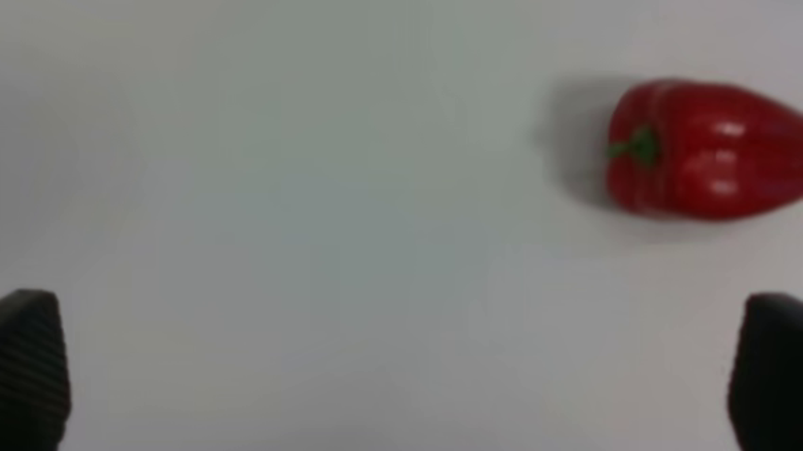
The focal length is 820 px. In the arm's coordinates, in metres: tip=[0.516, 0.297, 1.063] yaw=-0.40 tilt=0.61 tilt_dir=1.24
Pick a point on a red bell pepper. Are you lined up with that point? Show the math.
Red bell pepper: at (701, 151)
Where the gripper would land if lowered straight down: (412, 320)
Gap right in the picture ≈ 0.135 m
Gap up in the picture ≈ 0.076 m
Picture right, in the arm's axes = (cos(yaw), sin(yaw)) = (cos(-0.40), sin(-0.40)) = (0.921, -0.389)
Picture up, in the arm's axes = (-sin(yaw), cos(yaw)) = (0.389, 0.921)
Move = gap right × picture right + gap up × picture up = 0.135 × (0.921, -0.389) + 0.076 × (0.389, 0.921) = (0.154, 0.017) m
Target = tip + move = (0.516, 0.297) + (0.154, 0.017) = (0.670, 0.314) m
Length of the move = √(0.154² + 0.017²) = 0.155 m
Lined up (within 0.02 m)? 0.155 ≥ 0.02, so no
